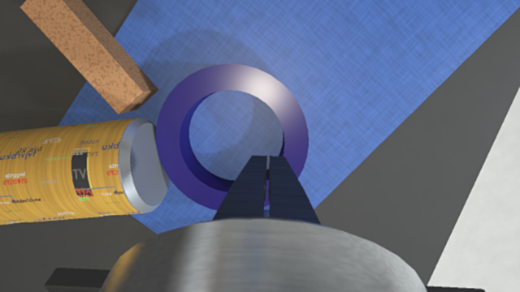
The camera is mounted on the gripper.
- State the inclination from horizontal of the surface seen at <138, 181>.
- roughly 90 deg
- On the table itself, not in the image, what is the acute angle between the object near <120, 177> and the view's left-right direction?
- roughly 6 deg
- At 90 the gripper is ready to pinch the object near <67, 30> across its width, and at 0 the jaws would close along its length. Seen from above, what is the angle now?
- roughly 50 deg
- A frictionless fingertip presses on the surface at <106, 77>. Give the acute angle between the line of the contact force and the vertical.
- roughly 0 deg
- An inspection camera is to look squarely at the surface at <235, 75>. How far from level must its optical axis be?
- roughly 90 deg
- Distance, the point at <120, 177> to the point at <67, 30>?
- roughly 10.3 centimeters
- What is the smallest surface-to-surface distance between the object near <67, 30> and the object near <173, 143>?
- roughly 1.4 centimeters
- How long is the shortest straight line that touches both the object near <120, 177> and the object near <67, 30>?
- roughly 0.4 centimeters
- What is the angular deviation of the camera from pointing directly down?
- roughly 15 deg
